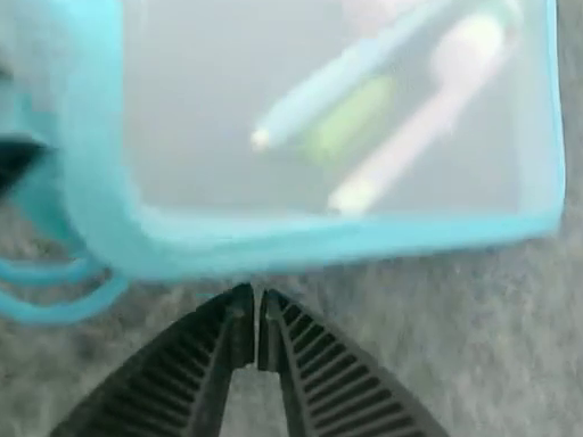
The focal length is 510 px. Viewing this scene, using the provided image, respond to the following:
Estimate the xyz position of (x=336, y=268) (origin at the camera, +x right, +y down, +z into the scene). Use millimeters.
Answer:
(18, 19, 200)

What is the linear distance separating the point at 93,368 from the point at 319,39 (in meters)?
0.140

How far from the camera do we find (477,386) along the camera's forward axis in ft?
0.713

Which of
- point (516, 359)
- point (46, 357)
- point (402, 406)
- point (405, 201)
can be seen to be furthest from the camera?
point (516, 359)

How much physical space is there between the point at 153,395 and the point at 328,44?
0.481 feet

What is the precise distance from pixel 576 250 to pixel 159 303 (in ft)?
0.645

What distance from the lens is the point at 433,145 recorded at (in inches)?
8.16

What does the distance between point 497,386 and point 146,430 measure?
0.597 feet

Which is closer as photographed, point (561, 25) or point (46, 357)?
point (46, 357)

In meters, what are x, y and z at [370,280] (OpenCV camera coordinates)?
(0.032, 0.025, 0.206)

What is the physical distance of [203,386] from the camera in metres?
0.096

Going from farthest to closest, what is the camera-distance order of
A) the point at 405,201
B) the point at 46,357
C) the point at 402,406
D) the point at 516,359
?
the point at 516,359 → the point at 405,201 → the point at 46,357 → the point at 402,406

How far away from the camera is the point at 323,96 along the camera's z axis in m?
0.190

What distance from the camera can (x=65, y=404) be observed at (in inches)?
6.29

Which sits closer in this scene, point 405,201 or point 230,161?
point 230,161

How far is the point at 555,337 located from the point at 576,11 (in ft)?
0.546

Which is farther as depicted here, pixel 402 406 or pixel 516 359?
pixel 516 359

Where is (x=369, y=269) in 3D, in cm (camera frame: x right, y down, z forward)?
(3.2, 2.0, 20.7)

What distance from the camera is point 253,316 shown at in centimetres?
12.5

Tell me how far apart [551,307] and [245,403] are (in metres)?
0.151

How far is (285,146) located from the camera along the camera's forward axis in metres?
0.180

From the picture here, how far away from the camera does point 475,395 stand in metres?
0.216

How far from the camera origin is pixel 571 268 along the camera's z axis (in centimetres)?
24.5
